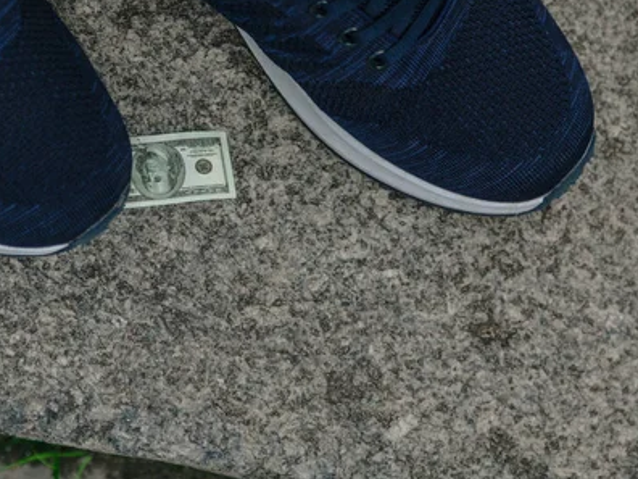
Q: Can you measure the mesh upper seen at [448, 81] to the white rubber sole seen at [369, 155]? A rough figure will do.
A: Close to 5 cm.
Q: depth of the mesh upper seen at [448, 81]
A rough figure will do.
A: That's 59 cm.
Q: From where this photo was taken, how far away is the white rubber sole seen at [369, 155]? A rough figure will do.
A: Its depth is about 62 cm.
Q: how far apart pixel [458, 260] and pixel [342, 24]
A rough figure will do.
A: Looks like 13 cm.
Q: Range to pixel [458, 260]? A rough figure will do.
A: Depth: 64 cm.
